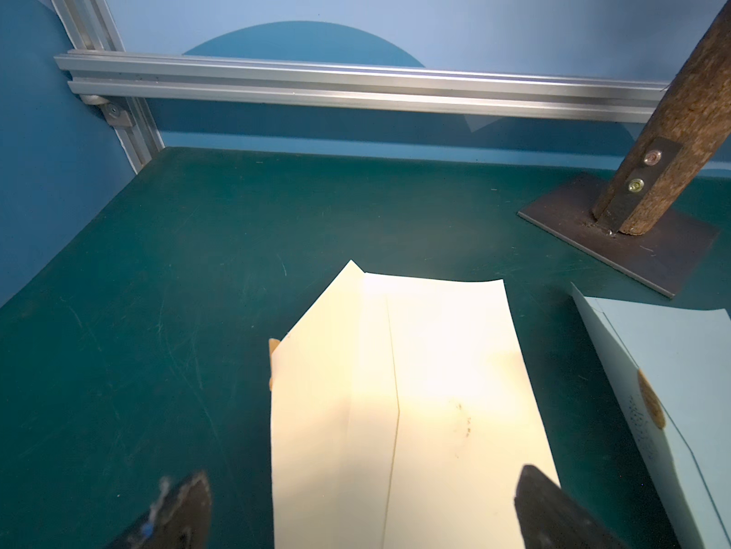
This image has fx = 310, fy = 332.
**Question:** Which is the more distant of pixel 358,342 and pixel 246,178? Answer in a sentence.
**Answer:** Of the two, pixel 358,342 and pixel 246,178, the farther is pixel 246,178.

**Question:** Which is the more distant of pixel 26,156 and pixel 277,475? Answer in a sentence.
**Answer:** Of the two, pixel 26,156 and pixel 277,475, the farther is pixel 26,156.

**Question:** Which is the more distant of pixel 59,55 and pixel 485,529? Answer in a sentence.
**Answer:** Of the two, pixel 59,55 and pixel 485,529, the farther is pixel 59,55.

**Question:** How far does pixel 485,529 sit from pixel 101,63? Answer in a sentence.
**Answer:** Taking depth into account, pixel 101,63 and pixel 485,529 are 459 millimeters apart.

**Question:** Tell me the distance between pixel 26,156 and pixel 358,342. Tell me briefly.
**Answer:** Straight-line distance, pixel 26,156 to pixel 358,342: 334 millimeters.

